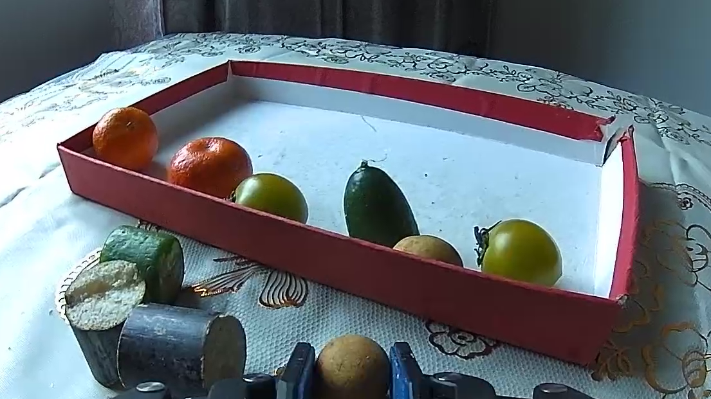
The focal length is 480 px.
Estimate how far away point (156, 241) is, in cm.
18.6
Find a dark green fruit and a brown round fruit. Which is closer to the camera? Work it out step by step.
Dark green fruit: at (378, 214), depth ≈ 20.5 cm
Brown round fruit: at (353, 367), depth ≈ 12.8 cm
Comparison: 12.8 < 20.5
Answer: brown round fruit
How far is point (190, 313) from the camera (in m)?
0.149
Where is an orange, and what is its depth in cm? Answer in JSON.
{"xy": [124, 138], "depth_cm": 26.9}
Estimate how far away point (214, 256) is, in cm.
22.5
